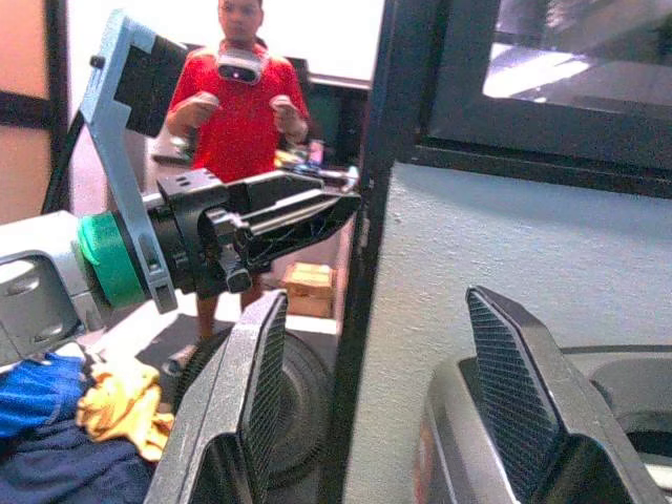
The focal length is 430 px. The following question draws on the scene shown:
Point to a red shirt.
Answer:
[244, 105]

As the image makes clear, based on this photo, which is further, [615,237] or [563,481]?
[615,237]

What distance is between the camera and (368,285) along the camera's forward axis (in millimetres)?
559

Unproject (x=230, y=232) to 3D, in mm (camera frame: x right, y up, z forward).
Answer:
(-48, 6, 191)

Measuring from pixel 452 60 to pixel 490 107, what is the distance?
0.074 metres

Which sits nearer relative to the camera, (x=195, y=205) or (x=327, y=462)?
(x=195, y=205)

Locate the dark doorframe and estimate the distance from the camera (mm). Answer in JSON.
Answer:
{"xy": [368, 264], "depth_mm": 553}

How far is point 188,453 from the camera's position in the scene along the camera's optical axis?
0.067 m

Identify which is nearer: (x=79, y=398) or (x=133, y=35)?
(x=133, y=35)

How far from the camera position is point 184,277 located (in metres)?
0.204

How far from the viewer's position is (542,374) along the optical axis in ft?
0.251

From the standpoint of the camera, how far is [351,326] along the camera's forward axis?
1.866 feet

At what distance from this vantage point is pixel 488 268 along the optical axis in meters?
0.561

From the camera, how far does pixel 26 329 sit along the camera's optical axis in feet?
0.568

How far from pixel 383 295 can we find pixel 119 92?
0.451 m

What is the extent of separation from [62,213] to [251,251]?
3.50 inches

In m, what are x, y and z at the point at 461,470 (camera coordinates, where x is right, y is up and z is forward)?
(0.087, -0.157, 0.296)

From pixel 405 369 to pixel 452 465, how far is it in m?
0.278

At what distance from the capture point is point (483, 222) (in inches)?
21.35
